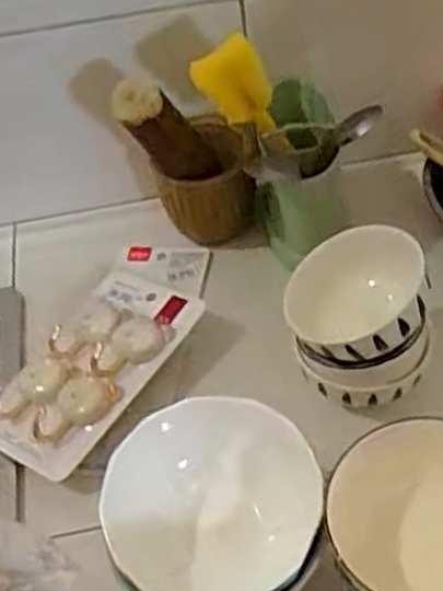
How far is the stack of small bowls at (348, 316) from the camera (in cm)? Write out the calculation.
Opposite edges: (356, 226), (356, 409)
Real size ≈ 14.6 cm
Apparent size = 409 − 226 = 183 px
Focal length ≈ 810 px
Depth = focal length × real size / apparent size = 810 × 14.6 / 183 = 64.6 cm
